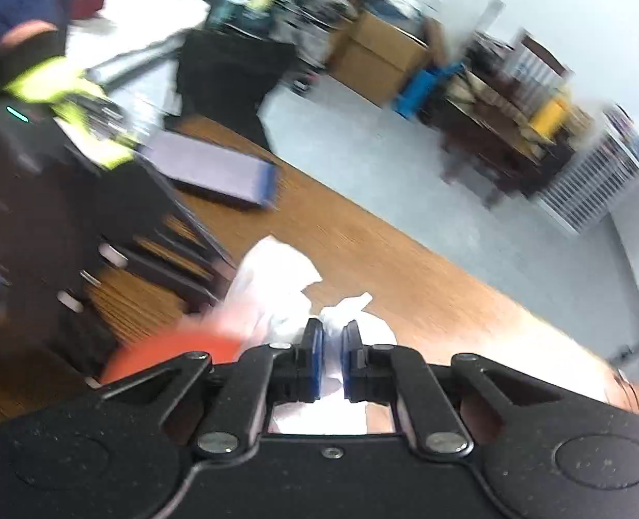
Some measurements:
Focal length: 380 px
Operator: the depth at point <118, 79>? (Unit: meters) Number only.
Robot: 1.642
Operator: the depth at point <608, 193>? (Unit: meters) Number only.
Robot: 2.518
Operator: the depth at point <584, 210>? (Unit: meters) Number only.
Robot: 2.695
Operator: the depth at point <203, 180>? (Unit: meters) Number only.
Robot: 0.369
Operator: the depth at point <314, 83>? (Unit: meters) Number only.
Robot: 2.299
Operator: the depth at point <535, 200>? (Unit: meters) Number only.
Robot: 2.788
